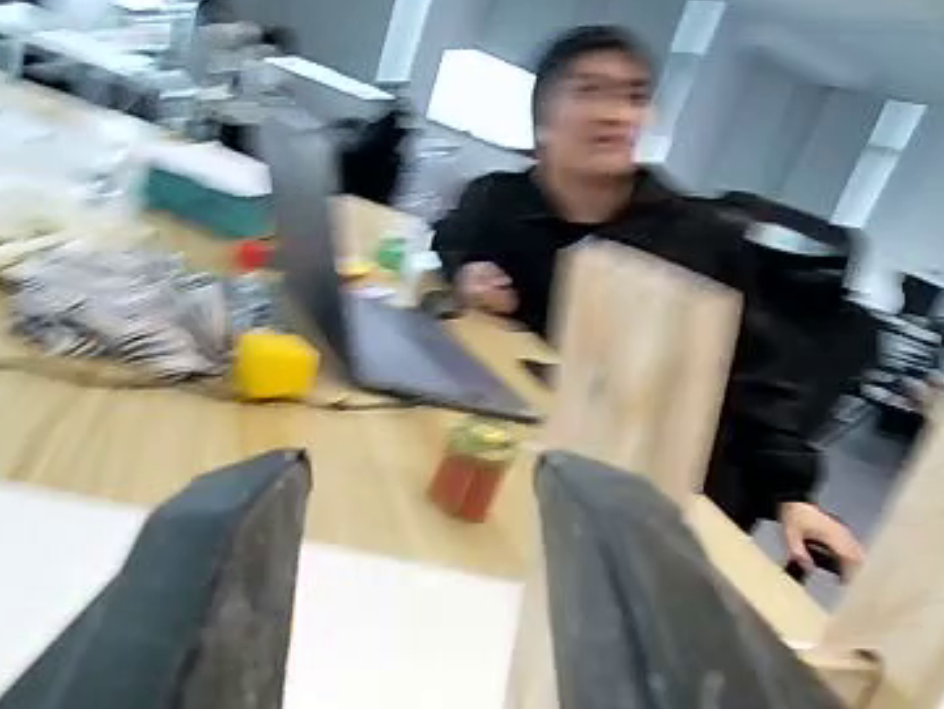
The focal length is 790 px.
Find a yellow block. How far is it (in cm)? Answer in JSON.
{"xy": [278, 362], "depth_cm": 64.9}
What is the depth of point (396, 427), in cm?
70.0
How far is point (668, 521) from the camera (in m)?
0.077
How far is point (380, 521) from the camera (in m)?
0.543
